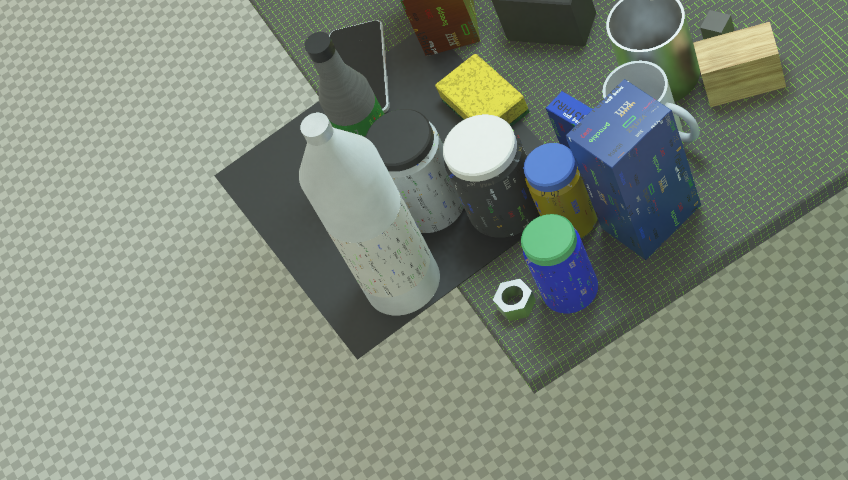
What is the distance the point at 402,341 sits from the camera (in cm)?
311.1

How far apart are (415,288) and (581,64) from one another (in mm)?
360

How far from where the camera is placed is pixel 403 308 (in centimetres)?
226.2

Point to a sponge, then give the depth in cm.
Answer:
(481,92), 237.1 cm

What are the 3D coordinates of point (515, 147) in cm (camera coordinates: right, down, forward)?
(10.0, -10.1, 220.2)

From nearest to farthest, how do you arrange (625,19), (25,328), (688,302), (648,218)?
(648,218), (625,19), (688,302), (25,328)

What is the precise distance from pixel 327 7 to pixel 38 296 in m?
1.032

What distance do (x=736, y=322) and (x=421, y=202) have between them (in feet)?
2.795

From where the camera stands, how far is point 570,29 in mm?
2384

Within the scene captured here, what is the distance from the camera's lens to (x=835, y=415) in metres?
2.839

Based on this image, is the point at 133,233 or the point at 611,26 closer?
the point at 611,26

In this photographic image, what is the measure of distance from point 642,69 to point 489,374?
87.7 cm

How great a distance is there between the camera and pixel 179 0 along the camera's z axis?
11.937 ft

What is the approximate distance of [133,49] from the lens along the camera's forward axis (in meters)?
3.605

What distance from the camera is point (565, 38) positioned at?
2.403 m

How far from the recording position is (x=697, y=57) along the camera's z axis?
7.455 feet

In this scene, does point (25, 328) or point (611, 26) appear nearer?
point (611, 26)

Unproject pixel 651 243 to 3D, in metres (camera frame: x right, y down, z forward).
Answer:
(0.249, 0.004, 2.212)
